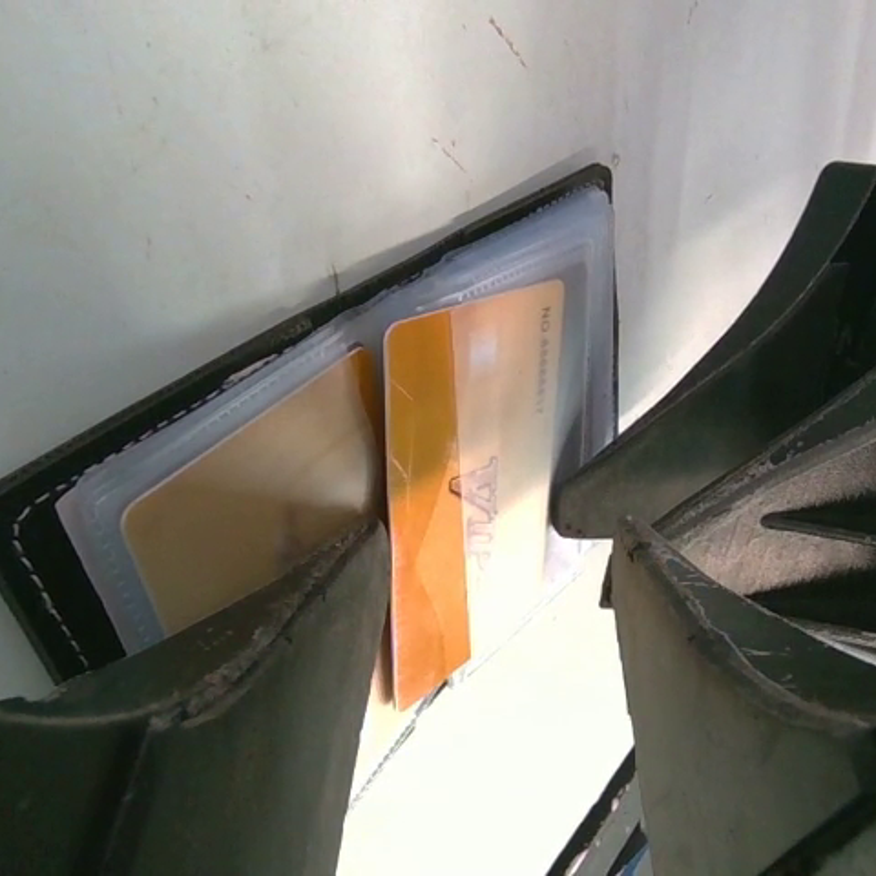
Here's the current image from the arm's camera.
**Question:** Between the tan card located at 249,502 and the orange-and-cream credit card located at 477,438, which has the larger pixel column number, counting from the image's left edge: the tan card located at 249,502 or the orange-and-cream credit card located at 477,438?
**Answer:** The orange-and-cream credit card.

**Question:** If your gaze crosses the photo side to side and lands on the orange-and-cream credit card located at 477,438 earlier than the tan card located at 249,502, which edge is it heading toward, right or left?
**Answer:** Left.

